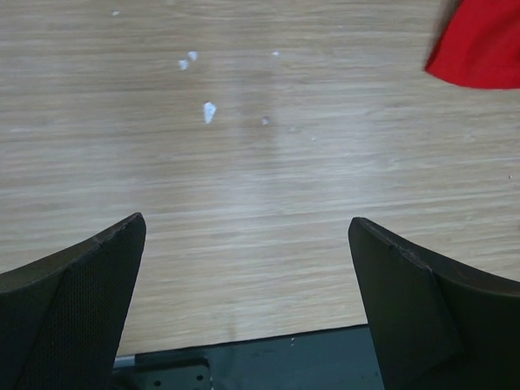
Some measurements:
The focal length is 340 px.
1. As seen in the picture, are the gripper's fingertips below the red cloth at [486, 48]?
yes
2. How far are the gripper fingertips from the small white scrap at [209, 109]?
roughly 15.4 centimeters
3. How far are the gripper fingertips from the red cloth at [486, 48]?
roughly 28.2 centimeters
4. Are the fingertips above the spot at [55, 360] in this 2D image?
yes
